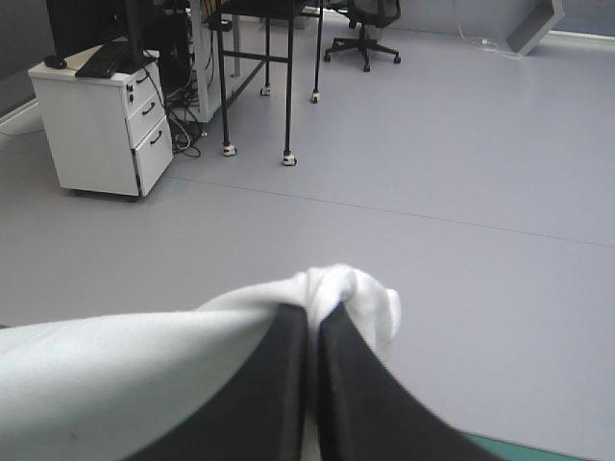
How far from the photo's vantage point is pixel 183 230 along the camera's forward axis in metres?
1.953

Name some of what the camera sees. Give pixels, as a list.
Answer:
- cloth (350, 293)

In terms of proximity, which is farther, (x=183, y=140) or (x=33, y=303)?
(x=183, y=140)

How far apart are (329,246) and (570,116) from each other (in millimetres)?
1901

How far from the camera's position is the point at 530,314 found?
5.170 ft

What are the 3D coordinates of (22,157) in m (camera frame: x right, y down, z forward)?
(-1.436, -0.260, 2.426)

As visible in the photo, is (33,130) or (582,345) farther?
(33,130)

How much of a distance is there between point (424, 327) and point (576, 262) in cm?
71.5

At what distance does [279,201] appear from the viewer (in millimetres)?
2134

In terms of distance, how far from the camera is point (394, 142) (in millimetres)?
2606

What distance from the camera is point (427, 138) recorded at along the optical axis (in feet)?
8.643

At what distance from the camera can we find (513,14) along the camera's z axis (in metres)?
3.683

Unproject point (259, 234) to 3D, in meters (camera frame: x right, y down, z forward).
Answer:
(-0.189, 0.108, 1.930)

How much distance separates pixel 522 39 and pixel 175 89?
2.636 meters

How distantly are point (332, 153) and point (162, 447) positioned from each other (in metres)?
2.470

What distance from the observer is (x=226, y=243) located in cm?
188.4

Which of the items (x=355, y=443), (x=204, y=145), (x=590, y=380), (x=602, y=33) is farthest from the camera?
(x=602, y=33)

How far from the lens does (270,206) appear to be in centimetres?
210.6
